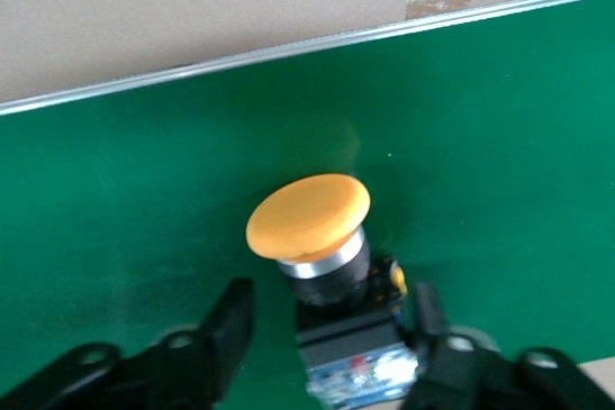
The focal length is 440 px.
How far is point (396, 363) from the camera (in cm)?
14.2
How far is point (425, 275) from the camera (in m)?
0.161
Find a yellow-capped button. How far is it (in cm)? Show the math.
Location: (308, 217)
Edge pixels: (251, 248), (367, 190)
Span in pixels = √((367 - 251)² + (248 - 190)²) = 130 px
Actual span ≈ 4.0 cm
Distance = focal length · actual span / span in pixels = 440 · 4.0 / 130 = 13.5 cm
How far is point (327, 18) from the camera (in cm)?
19.7
